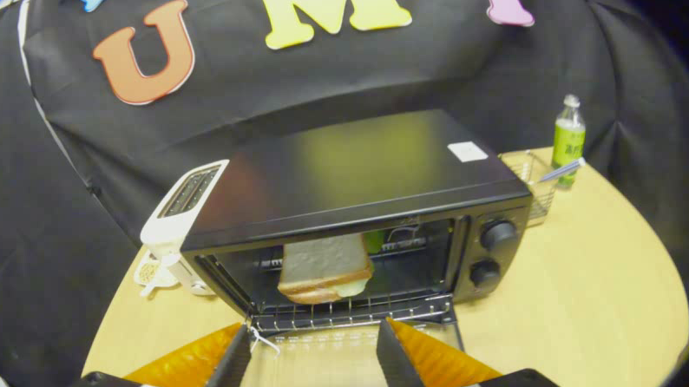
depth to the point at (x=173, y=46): 20.2in
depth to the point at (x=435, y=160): 10.8in
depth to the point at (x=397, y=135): 13.2in
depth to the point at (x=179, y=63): 21.3in
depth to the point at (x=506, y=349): 9.6in
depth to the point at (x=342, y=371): 10.2in
